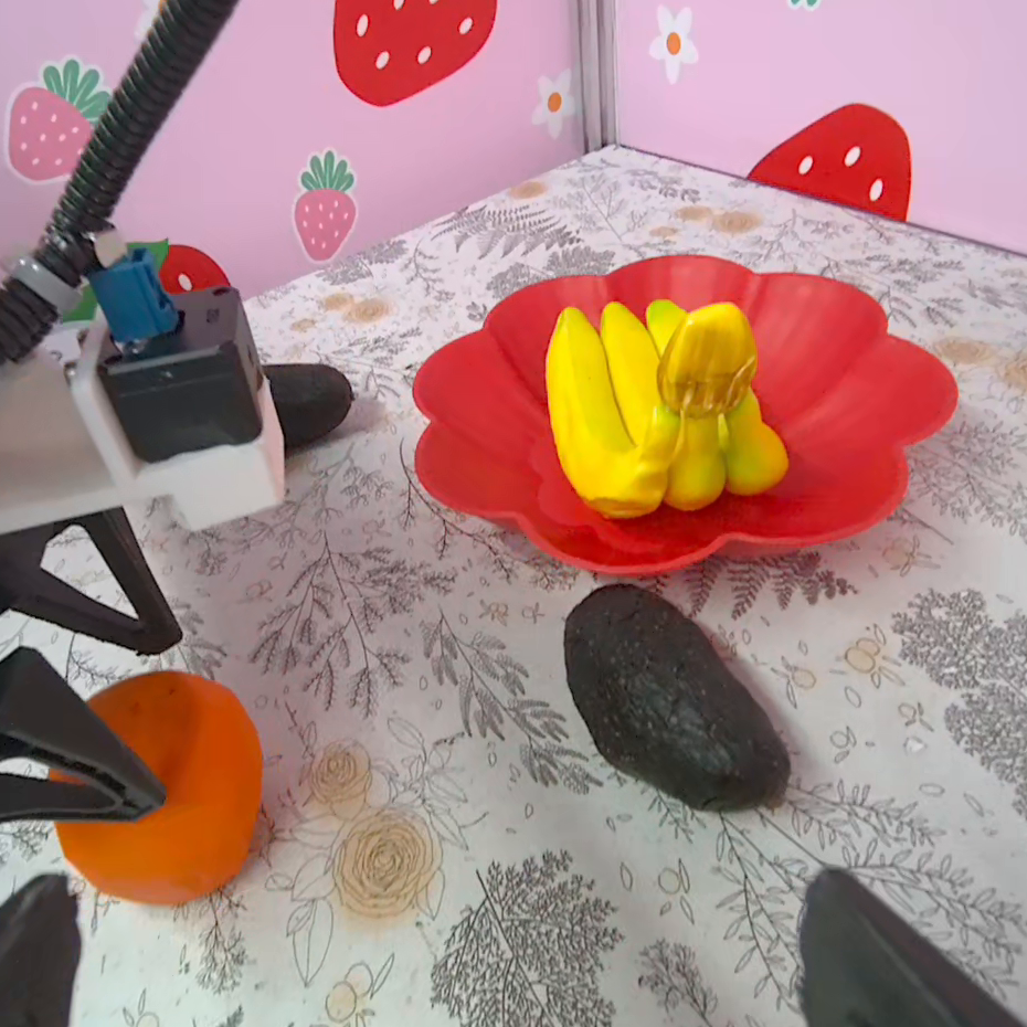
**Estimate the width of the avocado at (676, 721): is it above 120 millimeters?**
No.

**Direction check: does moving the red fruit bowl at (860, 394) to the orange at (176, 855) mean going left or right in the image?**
Left.

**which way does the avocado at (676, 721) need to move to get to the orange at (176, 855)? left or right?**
Left.

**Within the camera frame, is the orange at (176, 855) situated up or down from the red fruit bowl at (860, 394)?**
Down.

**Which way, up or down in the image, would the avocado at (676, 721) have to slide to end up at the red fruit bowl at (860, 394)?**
Up.

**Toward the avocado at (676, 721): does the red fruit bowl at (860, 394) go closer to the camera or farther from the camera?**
Closer.

